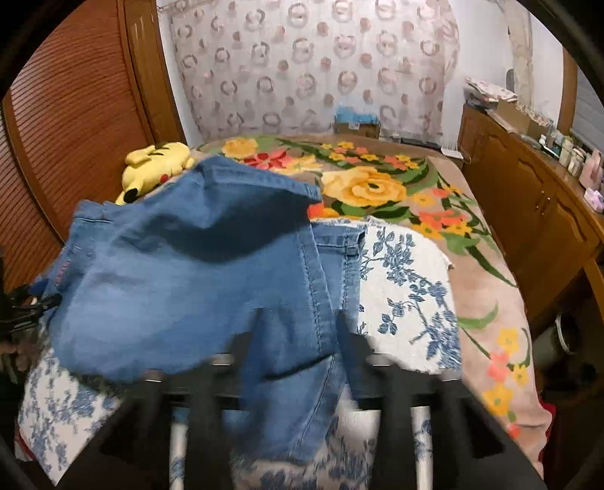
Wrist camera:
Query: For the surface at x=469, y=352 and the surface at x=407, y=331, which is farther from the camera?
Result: surface at x=469, y=352
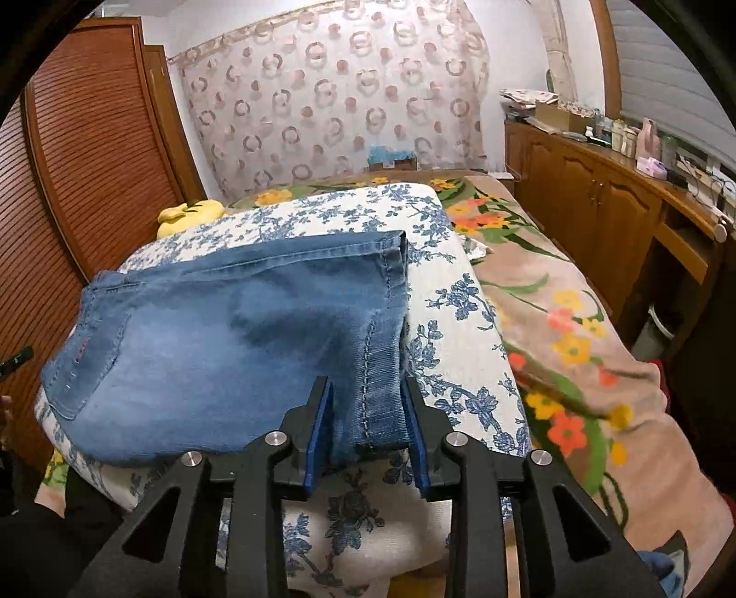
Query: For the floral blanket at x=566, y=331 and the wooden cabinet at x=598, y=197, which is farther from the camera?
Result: wooden cabinet
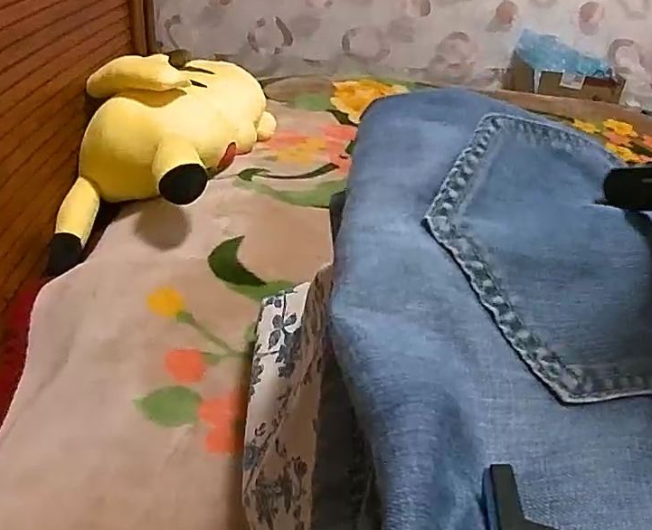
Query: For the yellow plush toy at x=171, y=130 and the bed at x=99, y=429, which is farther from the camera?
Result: yellow plush toy
